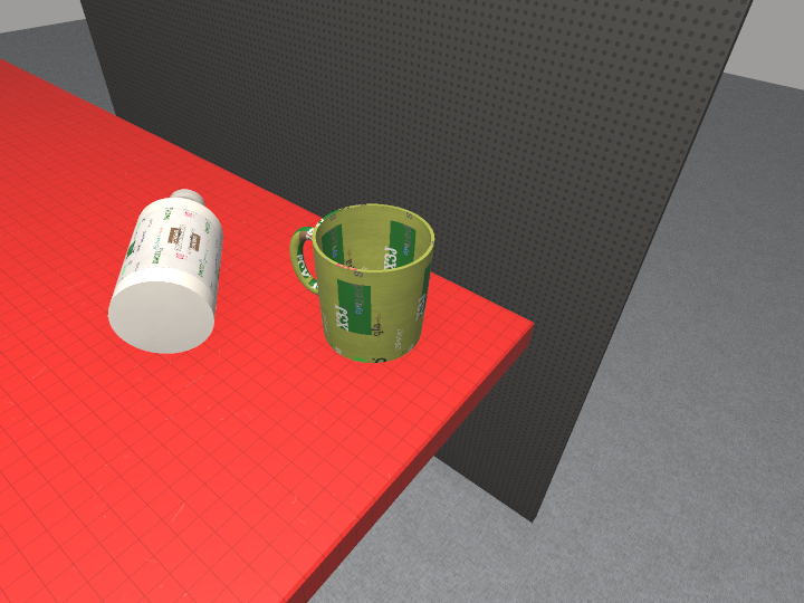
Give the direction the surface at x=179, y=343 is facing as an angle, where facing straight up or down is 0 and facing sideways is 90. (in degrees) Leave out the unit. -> 90
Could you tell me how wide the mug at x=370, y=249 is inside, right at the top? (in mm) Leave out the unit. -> 78
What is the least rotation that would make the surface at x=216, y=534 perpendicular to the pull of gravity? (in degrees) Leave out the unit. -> 0
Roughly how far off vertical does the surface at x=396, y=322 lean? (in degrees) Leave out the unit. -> 2
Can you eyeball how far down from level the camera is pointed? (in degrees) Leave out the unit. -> 41
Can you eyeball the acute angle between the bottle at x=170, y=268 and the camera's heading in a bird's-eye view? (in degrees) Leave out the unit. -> 13
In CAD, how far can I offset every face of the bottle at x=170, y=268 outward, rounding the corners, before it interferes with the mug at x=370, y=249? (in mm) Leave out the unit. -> 56
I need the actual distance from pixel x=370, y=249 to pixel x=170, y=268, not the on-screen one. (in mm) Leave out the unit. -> 143
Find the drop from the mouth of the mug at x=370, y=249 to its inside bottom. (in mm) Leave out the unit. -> 77
